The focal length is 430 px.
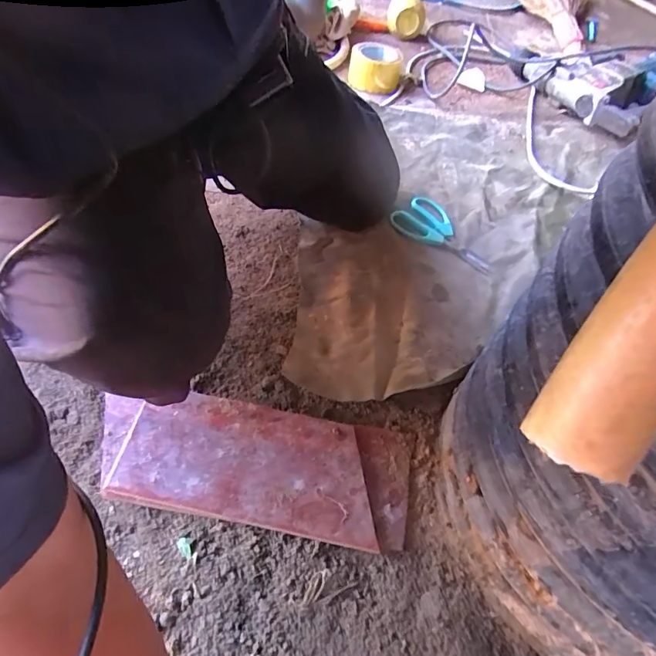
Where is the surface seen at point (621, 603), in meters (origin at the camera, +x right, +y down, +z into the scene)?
(0.179, 0.168, 0.262)

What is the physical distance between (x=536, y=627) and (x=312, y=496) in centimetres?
21.9

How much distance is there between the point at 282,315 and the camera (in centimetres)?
59.4

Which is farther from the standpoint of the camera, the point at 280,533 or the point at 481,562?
the point at 280,533

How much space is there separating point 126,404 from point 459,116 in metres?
0.846

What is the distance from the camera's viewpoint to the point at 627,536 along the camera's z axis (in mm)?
242

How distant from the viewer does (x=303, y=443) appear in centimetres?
46.9

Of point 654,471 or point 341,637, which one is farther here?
point 341,637

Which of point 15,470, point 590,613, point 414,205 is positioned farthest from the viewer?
point 414,205

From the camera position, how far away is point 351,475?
451 mm

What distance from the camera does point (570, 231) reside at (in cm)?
28.4

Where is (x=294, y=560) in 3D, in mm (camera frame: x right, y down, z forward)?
(-33, 225, 417)

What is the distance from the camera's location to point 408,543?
43.2 cm

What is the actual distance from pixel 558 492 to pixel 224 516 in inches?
11.91

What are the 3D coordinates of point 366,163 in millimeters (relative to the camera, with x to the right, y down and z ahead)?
(53, -224, 586)

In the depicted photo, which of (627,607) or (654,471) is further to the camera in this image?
(627,607)

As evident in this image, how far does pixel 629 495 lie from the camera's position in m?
0.220

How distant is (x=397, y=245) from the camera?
666mm

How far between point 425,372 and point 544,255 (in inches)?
13.20

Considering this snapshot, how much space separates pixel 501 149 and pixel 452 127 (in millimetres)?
109

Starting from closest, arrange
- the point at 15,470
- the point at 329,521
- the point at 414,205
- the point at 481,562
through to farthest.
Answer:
the point at 15,470 → the point at 481,562 → the point at 329,521 → the point at 414,205

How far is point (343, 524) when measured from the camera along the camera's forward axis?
1.397 feet

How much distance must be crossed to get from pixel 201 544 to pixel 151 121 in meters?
0.373
